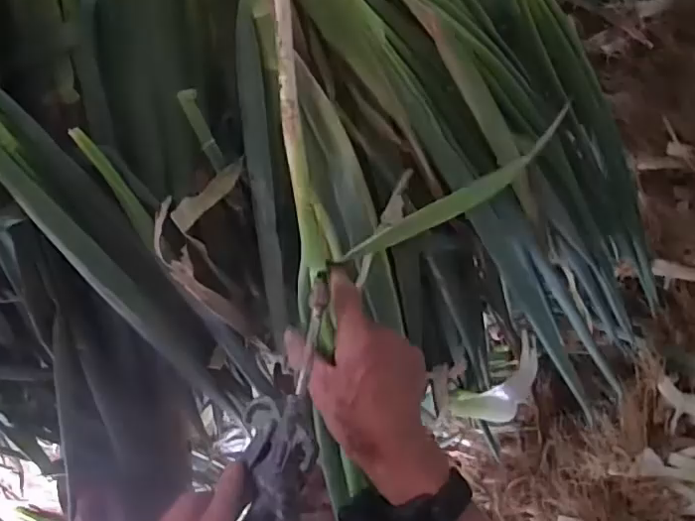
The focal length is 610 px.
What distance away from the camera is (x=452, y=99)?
22.77 inches

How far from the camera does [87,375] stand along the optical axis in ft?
2.011

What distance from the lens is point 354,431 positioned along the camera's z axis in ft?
1.387

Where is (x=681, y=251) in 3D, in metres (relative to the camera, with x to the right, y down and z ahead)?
(0.548, -0.013, 0.878)

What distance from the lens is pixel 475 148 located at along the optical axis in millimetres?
595

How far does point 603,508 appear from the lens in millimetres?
879

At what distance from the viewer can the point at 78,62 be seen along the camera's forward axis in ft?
1.583

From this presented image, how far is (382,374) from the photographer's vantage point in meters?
0.425

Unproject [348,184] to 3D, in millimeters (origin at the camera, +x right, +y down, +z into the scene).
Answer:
(2, -69, 557)

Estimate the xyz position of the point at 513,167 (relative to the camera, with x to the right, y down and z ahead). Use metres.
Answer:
(0.173, -0.091, 0.602)

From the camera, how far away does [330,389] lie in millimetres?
435

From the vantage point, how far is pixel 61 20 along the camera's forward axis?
46.0cm
